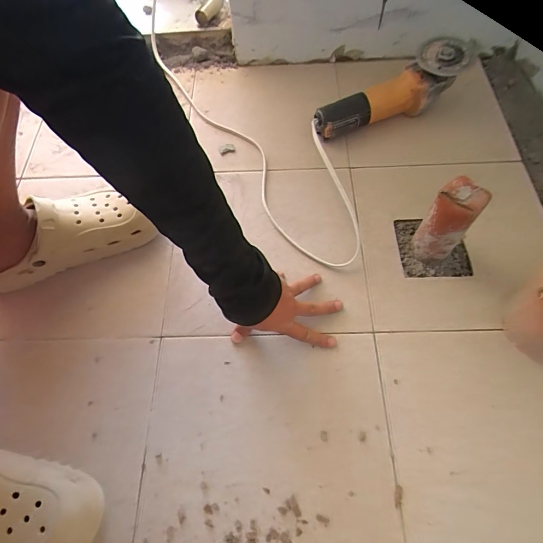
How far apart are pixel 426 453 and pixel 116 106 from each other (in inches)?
18.82

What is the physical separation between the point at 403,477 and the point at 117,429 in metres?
0.353

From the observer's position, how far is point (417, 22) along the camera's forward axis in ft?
2.049

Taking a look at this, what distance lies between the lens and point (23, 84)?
0.776ft

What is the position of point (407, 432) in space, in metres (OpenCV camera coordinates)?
(0.167, 0.197, 0.420)

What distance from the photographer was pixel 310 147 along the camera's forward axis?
0.620 m

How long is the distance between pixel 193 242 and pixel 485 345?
1.332ft

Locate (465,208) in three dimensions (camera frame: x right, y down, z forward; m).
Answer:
(0.236, -0.077, 0.418)

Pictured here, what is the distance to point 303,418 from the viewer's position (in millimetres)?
432

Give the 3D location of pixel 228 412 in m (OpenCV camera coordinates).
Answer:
(-0.056, 0.181, 0.440)

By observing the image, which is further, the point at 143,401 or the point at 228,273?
the point at 143,401

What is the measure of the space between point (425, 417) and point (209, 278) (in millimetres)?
317

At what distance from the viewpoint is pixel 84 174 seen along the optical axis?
2.049 feet

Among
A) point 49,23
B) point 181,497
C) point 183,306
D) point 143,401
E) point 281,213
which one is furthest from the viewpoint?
point 281,213

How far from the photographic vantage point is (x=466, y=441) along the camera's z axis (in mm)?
411

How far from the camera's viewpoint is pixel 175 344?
484 mm

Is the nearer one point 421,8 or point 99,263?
point 99,263

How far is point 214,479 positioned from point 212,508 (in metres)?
0.028

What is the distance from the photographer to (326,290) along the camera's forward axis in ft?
1.667

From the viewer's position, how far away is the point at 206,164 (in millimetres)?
325

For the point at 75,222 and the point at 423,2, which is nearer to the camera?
the point at 75,222

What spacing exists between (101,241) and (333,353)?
0.374 metres

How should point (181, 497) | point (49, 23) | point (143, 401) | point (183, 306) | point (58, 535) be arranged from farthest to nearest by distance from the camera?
1. point (183, 306)
2. point (143, 401)
3. point (181, 497)
4. point (58, 535)
5. point (49, 23)
